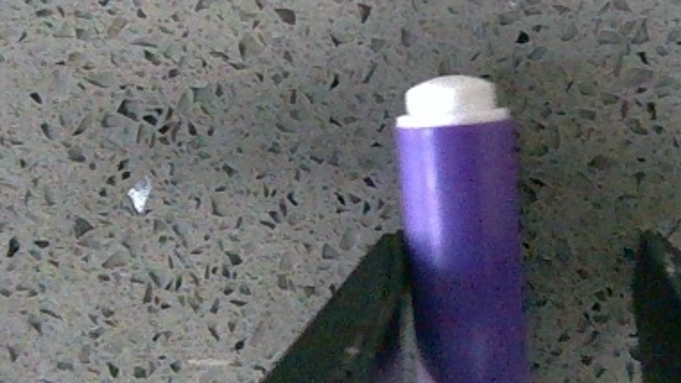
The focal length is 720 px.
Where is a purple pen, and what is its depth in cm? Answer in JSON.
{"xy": [456, 135], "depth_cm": 9.1}
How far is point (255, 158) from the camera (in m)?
0.106
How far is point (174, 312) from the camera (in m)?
0.107
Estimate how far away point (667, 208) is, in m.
0.103
